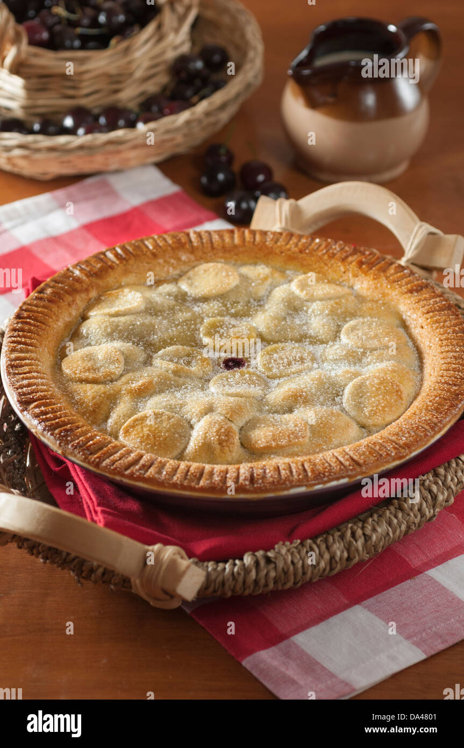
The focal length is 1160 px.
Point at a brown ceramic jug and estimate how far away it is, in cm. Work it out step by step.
Position in the image: (361, 98)
Opposite edges: (313, 176), (413, 17)
Size in the image = sqrt((413 - 313)^2 + (176 - 17)^2) = 188 px
Actual size ≈ 13.3 cm
Depth = focal length * actual size / size in the image = 1160 * 13.3 / 188 = 82.1 cm
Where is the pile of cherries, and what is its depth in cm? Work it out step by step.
Position in the image: (227, 182)
Opposite edges: (203, 161), (287, 197)
Size in the image = sqrt((287 - 203)^2 + (197 - 161)^2) = 91 px
Actual size ≈ 6.7 cm
Depth = focal length * actual size / size in the image = 1160 * 6.7 / 91 = 85.4 cm
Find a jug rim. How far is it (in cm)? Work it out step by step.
Position in the image: (349, 63)
Opposite edges: (291, 63), (402, 32)
Size in the image = sqrt((402 - 291)^2 + (63 - 32)^2) = 115 px
Actual size ≈ 8.1 cm
Depth = focal length * actual size / size in the image = 1160 * 8.1 / 115 = 81.7 cm
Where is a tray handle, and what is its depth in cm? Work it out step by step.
Position in the image: (370, 205)
Opposite edges: (261, 197), (462, 243)
Size in the image = sqrt((462 - 261)^2 + (243 - 197)^2) = 206 px
Actual size ≈ 12.4 cm
Depth = focal length * actual size / size in the image = 1160 * 12.4 / 206 = 69.8 cm
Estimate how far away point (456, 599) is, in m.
0.56
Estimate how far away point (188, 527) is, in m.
0.56
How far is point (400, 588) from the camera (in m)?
0.57
